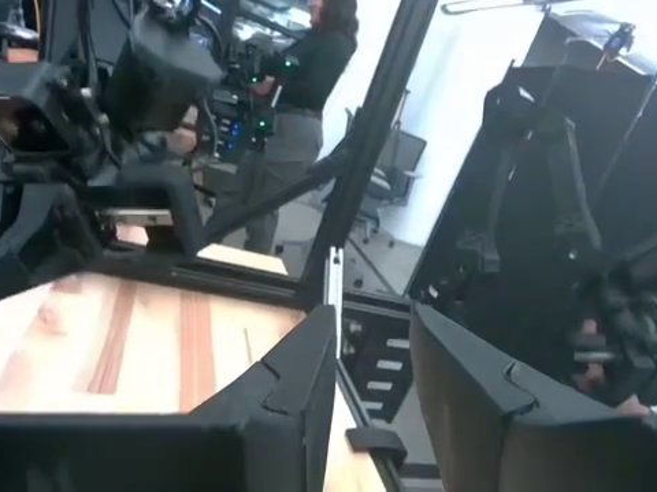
Is the spot at (x=104, y=192) located more distant from the camera compared to the spot at (x=329, y=268)? True or false? Answer: false
Which sits further from the lens, the spot at (x=359, y=297) or the spot at (x=400, y=44)? Answer: spot at (x=359, y=297)
From the camera, how far is the spot at (x=33, y=196) in inches? Digits only. Answer: 9.9
i need the depth for the spot at (x=322, y=78)
I need it in inches. Digits only. Answer: 79.1
